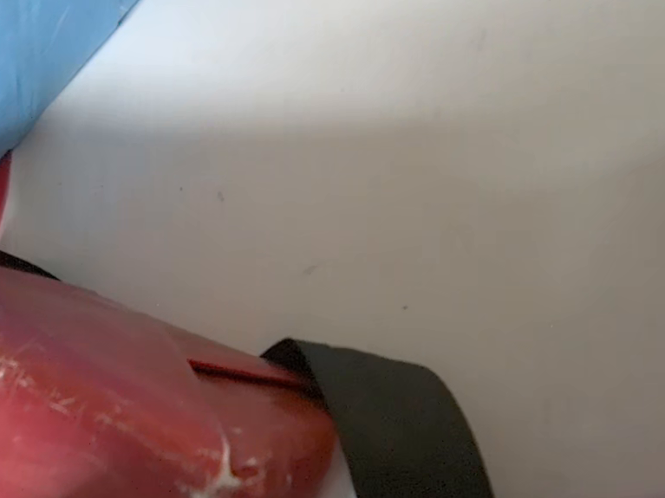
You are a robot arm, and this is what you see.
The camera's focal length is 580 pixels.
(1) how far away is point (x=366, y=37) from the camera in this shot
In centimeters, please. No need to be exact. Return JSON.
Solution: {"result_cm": 16}
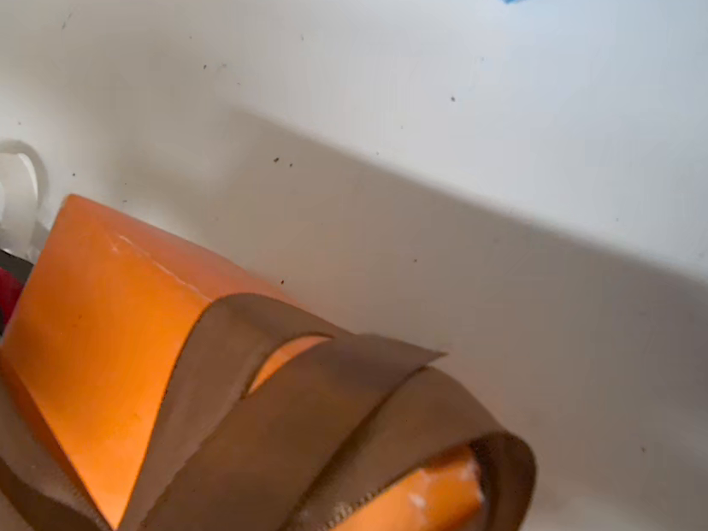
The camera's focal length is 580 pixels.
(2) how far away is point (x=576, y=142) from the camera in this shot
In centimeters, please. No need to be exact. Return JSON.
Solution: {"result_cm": 18}
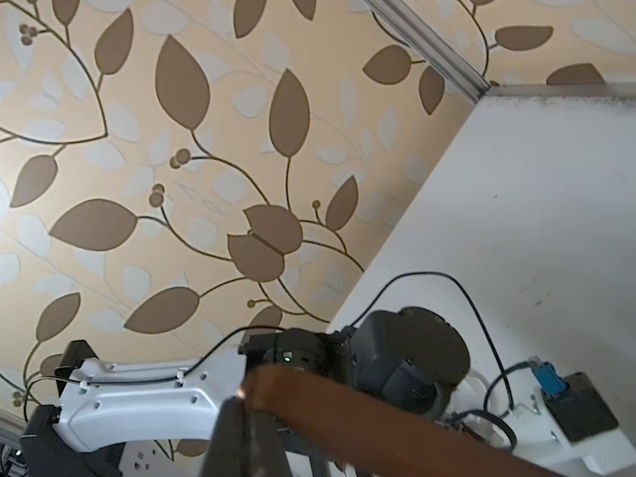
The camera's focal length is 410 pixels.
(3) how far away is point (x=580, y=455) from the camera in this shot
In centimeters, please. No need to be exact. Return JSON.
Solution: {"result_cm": 33}
